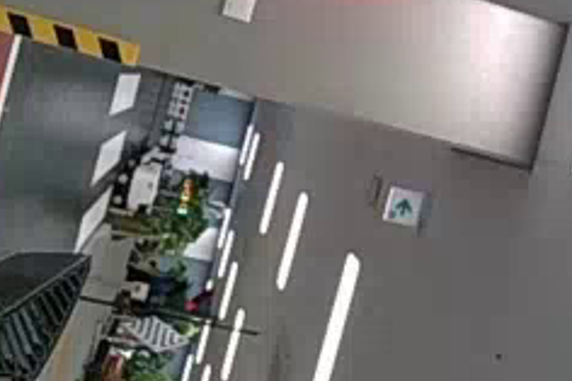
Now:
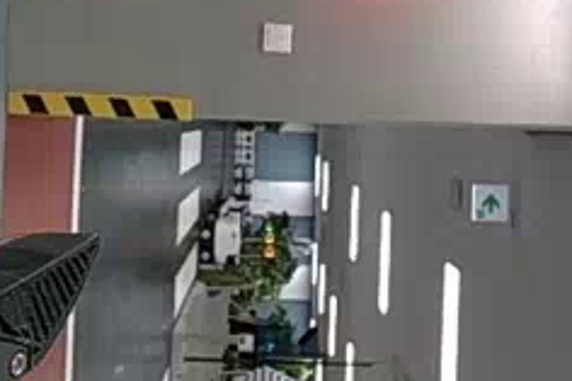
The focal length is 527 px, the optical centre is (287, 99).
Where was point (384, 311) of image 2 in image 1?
[281, 287]
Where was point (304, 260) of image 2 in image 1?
[214, 223]
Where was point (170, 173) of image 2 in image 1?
[100, 112]
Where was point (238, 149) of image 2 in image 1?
[173, 101]
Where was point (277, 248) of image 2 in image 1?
[191, 206]
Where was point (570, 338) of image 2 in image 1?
[445, 343]
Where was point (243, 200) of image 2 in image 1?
[167, 152]
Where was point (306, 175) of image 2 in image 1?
[235, 142]
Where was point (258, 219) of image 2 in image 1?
[178, 174]
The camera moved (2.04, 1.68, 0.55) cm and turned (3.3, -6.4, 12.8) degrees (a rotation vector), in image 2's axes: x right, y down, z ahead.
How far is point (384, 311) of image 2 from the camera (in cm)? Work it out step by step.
In image 1: (281, 287)
Lens distortion: small
Corrected for the turn = (281, 287) rotated by (-3.3, 6.4, -12.8) degrees = (387, 314)
Parallax in x = 387 − 384 = 3 px, too small to triangulate
Estimated depth ≈ 540.8 cm
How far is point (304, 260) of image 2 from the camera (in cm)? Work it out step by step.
In image 1: (214, 223)
Lens distortion: small
Corrected for the turn = (214, 223) rotated by (-3.3, 6.4, -12.8) degrees = (305, 261)
Parallax in x = 305 − 304 = 1 px, too small to triangulate
Estimated depth ≈ 723.7 cm
